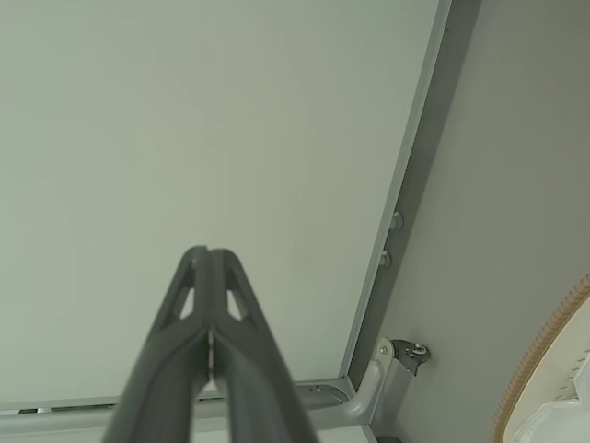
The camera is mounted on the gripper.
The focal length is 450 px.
Of the point at (74, 355) and the point at (389, 25), which lies nearer to the camera?
The point at (389, 25).
dist the point at (567, 412) to the point at (74, 355)? Round it. Spell it out.
Seventy-six centimetres.
depth from camera for the point at (567, 412)
Round it. Spell it out.
Forty-nine centimetres.
Could you tell me how far apart the point at (389, 25) and the point at (311, 145) really are? Round it. Spell it out.
Twenty centimetres.
What distance is the point at (588, 121) from the camera at? Round it. Spell it out.
Fifty-eight centimetres.
How far off is the point at (546, 200) from the point at (330, 177)? Round it. Spell it out.
Thirty centimetres.
In this picture, how far from the camera is the point at (311, 145)? Round it. Spell it out.
Seventy-five centimetres.
